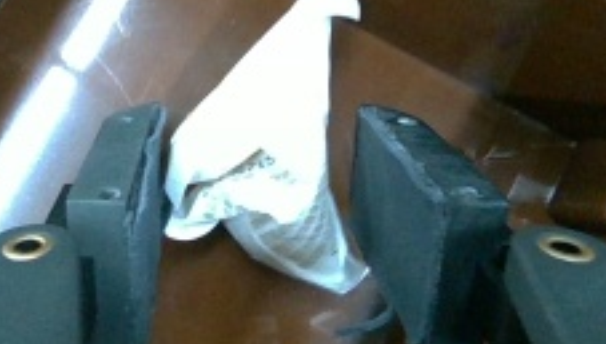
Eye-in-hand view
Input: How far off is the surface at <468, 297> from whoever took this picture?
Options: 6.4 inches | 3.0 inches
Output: 3.0 inches
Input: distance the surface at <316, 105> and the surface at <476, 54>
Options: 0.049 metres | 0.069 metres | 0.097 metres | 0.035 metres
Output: 0.035 metres
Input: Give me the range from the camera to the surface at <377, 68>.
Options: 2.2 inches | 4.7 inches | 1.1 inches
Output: 4.7 inches
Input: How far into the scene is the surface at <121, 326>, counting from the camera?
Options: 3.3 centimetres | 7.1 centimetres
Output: 7.1 centimetres
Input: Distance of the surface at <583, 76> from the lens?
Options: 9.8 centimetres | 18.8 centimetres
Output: 9.8 centimetres
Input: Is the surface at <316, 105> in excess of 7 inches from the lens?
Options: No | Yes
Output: No
